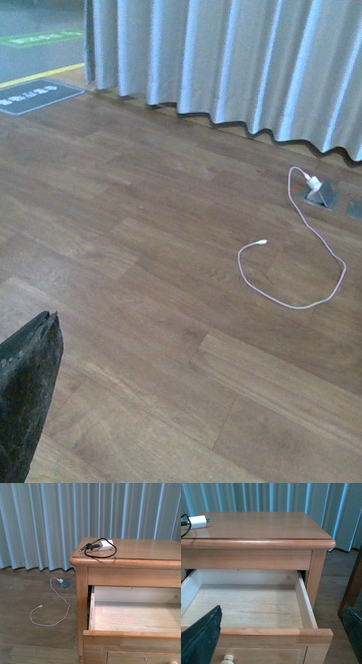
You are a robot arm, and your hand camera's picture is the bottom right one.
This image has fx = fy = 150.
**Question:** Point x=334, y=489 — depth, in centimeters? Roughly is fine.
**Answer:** 132 centimeters.

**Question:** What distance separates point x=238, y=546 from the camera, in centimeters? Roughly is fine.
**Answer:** 37 centimeters.

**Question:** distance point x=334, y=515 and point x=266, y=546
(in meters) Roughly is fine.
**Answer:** 1.29 meters.

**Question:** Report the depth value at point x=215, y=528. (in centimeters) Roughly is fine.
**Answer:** 45 centimeters.

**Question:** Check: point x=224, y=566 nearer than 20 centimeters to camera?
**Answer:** No.

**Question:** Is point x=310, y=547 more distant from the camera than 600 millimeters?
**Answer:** No.

